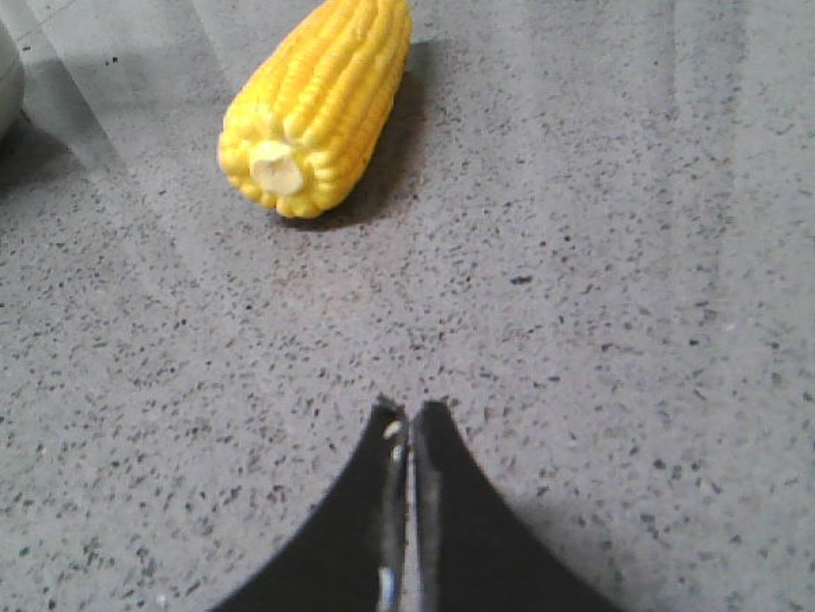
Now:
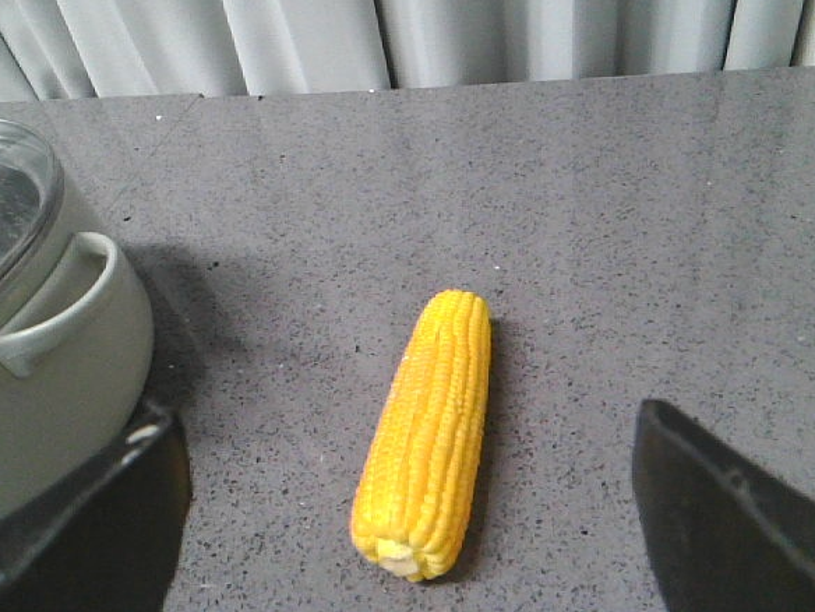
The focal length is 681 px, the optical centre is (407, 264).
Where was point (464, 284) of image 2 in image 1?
hidden
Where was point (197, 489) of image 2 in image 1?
[58, 207]
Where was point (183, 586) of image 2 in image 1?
[23, 278]
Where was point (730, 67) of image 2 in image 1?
out of view
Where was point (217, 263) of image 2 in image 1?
[115, 58]
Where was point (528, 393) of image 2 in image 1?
[457, 81]
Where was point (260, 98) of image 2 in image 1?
out of view
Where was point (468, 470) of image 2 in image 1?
[369, 88]
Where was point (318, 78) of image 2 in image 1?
out of view
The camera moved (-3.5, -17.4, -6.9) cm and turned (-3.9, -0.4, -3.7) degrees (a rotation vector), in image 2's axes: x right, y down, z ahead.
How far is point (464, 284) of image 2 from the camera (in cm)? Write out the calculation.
Match in image 1: hidden, so can't triangulate
Estimated depth: about 44.6 cm
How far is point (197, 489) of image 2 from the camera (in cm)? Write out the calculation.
Match in image 1: (58, 207)
Lens distortion: small
Corrected for the turn = (58, 207) rotated by (3.9, 0.4, 3.7) degrees = (67, 138)
Disparity in y = 138 - 489 = -351 px
Pixels from centre = 138 - 264 = -126 px
Depth = (focal length * move down - pixels from centre * move ahead) / disparity = (681 * (-17.4) - (-126) * (-6.9)) / (-351) = (-11849.4 - 869.4) / (-351) = -12718.8 / (-351) = 36.2 cm
